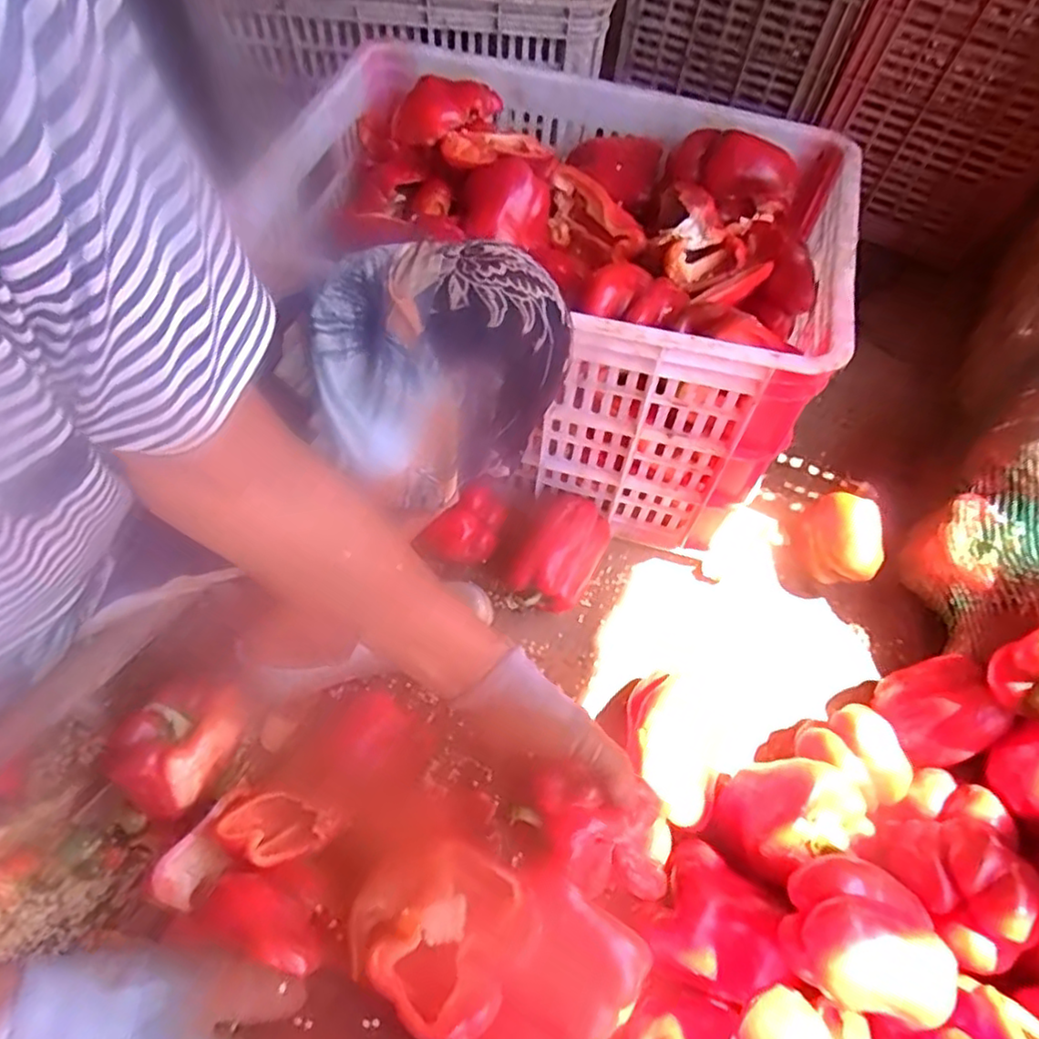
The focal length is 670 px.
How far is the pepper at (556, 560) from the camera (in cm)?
69.6
